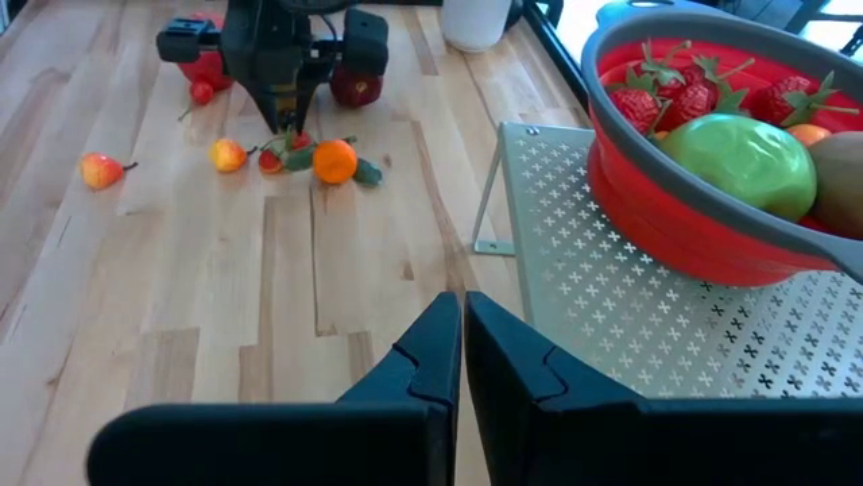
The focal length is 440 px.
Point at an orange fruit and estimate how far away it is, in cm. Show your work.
Location: (333, 157)
Edges: (313, 161), (358, 161)
Apparent size = 358 - 313 = 45 px
Physical size ≈ 4.3 cm
Depth = focal length · physical size / apparent size = 440 · 4.3 / 45 = 42.0 cm
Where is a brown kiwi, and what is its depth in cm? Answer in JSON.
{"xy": [838, 153], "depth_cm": 21.9}
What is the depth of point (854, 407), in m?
0.035
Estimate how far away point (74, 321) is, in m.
0.330
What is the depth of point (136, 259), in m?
0.369
